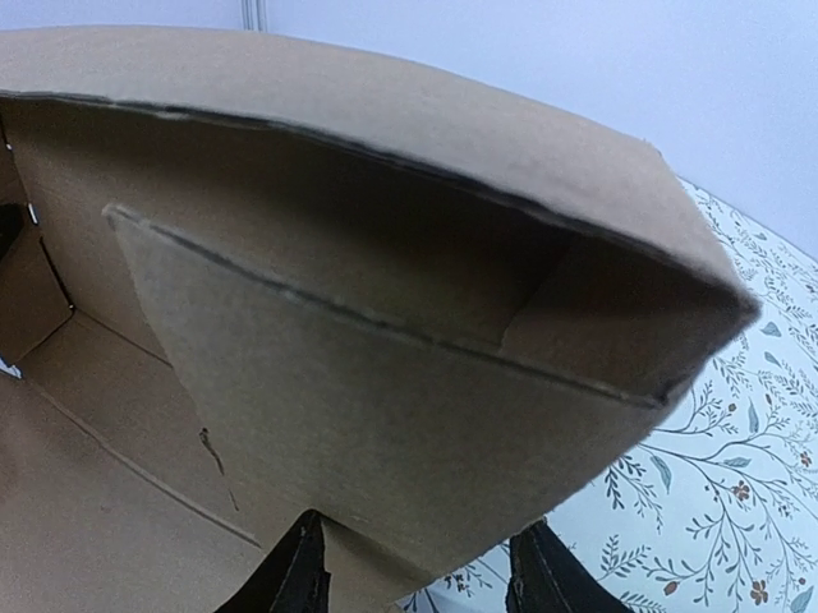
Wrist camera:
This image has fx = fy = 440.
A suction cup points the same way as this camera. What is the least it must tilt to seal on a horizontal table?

Around 37°

